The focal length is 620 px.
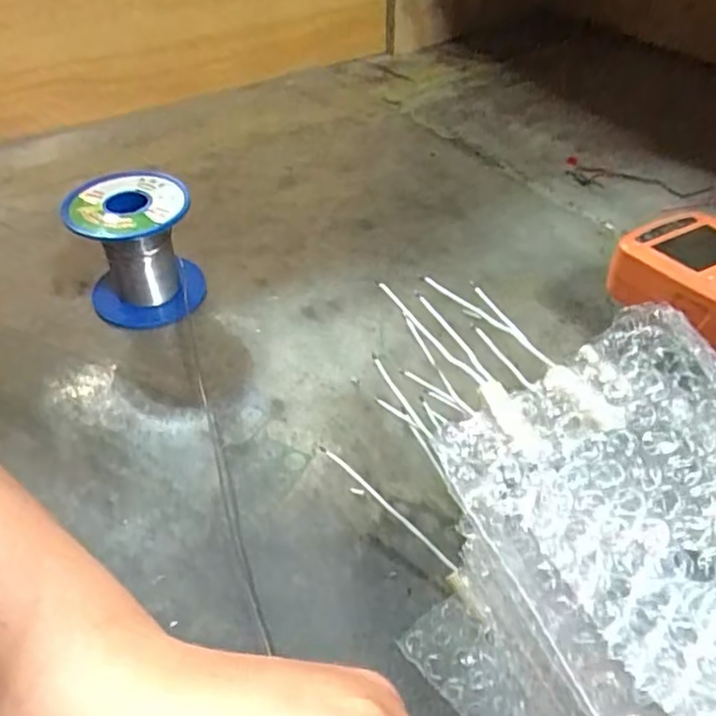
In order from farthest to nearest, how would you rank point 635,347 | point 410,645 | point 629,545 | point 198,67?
1. point 198,67
2. point 410,645
3. point 635,347
4. point 629,545

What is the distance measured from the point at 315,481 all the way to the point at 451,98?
44.8cm

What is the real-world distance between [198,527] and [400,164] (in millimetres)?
339

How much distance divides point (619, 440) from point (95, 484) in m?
0.22

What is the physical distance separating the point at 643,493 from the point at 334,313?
0.24 metres

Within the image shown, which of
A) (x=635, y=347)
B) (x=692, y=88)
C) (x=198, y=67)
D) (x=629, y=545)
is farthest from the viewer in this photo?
(x=692, y=88)

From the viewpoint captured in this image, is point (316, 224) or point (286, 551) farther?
point (316, 224)

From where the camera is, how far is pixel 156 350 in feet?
1.14

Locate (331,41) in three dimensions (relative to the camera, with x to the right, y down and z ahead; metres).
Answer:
(-0.027, -0.313, 0.617)

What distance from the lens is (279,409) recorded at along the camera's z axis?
1.031 feet

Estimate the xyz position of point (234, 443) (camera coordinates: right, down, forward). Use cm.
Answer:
(-5.9, 4.1, 29.8)

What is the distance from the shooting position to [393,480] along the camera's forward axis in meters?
0.28

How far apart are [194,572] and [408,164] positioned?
1.172 ft

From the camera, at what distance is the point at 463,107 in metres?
0.59

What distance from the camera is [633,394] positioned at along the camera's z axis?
173 mm

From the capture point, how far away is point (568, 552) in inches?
6.12

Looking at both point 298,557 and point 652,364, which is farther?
point 298,557

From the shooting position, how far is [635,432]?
0.17m

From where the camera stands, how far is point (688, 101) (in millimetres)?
705

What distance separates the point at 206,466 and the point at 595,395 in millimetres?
182

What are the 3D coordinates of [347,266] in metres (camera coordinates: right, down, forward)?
(-0.007, -0.059, 0.400)

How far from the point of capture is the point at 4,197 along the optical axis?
46.0cm

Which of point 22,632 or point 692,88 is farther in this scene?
point 692,88
